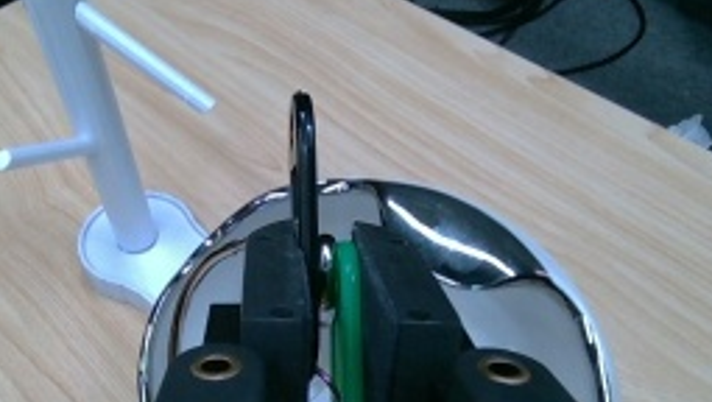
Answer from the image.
Q: Point to the white peg stand, then give the depth in inches. Answer "NOT_FOUND" if you can't see it.
A: (87, 87), 8.3 in
Q: For this image, determine the depth of the point at (138, 302).
A: about 10.7 in
